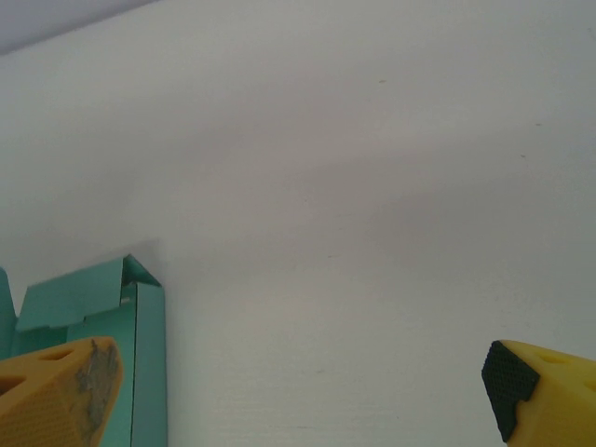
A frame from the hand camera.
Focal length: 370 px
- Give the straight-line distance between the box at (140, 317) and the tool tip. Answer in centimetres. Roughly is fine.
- 22 cm
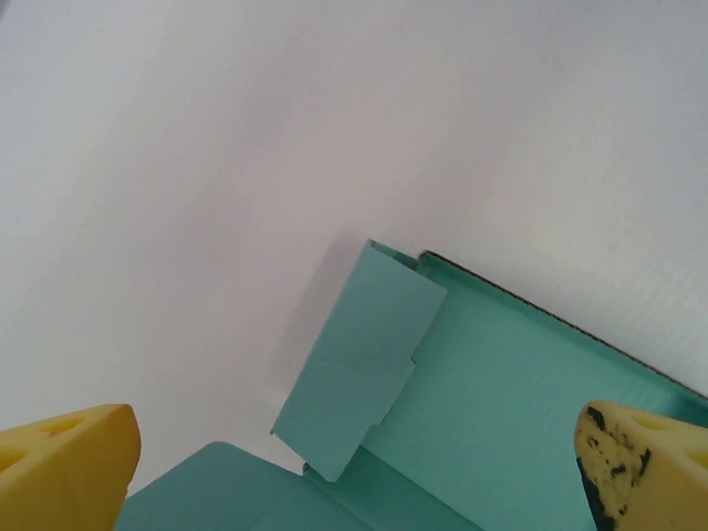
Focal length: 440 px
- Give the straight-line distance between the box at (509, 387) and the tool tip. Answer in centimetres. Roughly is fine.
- 13 cm
